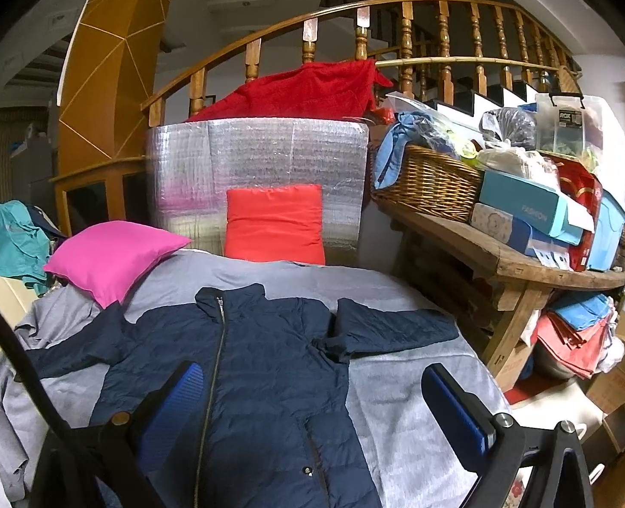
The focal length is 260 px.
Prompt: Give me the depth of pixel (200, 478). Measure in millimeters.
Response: approximately 226 millimeters

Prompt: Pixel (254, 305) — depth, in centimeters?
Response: approximately 62.6 centimeters

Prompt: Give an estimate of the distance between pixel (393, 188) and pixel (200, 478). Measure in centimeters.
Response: approximately 89.2 centimeters

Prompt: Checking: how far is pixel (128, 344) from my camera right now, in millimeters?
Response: approximately 437 millimeters

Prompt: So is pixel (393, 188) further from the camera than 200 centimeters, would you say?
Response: no

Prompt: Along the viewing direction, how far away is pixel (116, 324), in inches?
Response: approximately 17.4 inches

